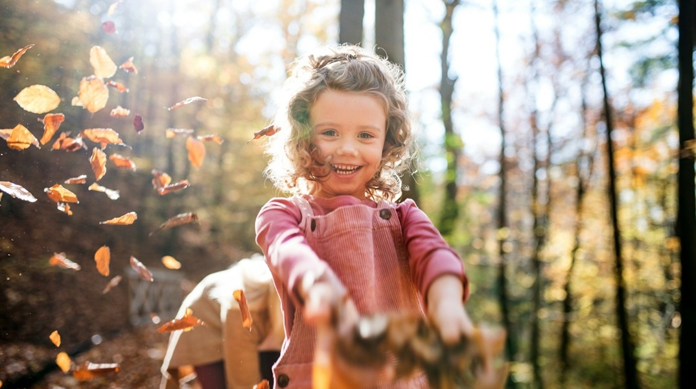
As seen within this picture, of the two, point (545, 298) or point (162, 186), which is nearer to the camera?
point (162, 186)

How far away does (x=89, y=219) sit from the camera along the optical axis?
12.3 meters

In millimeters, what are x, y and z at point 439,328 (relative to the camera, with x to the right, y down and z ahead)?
(230, 336, 1322)

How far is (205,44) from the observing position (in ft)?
54.7

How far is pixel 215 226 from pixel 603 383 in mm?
14069

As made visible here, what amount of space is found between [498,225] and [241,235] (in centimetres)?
809

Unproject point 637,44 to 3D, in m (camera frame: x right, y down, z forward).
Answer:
(6.10, -3.16, 11.09)

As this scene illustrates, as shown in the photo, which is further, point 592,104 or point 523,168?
point 523,168

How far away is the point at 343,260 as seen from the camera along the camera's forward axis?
1708 mm

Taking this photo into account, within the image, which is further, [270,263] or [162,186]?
[162,186]

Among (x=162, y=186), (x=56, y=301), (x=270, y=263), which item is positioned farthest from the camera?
(x=56, y=301)

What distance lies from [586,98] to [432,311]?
17383mm

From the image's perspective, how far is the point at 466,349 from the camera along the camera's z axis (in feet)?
4.19

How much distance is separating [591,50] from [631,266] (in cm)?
736

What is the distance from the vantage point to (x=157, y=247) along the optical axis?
15406mm

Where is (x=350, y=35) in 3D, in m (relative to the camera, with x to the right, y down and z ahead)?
(0.03, -1.39, 4.58)

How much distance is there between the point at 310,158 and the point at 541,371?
743 inches

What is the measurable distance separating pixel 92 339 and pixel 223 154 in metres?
8.24

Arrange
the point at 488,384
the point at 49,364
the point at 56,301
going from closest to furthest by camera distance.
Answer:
the point at 488,384 → the point at 49,364 → the point at 56,301

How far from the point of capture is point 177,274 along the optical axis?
14.7 meters

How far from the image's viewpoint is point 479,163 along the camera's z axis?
21.4 metres

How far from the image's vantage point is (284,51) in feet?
50.5

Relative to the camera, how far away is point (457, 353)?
1.26 metres
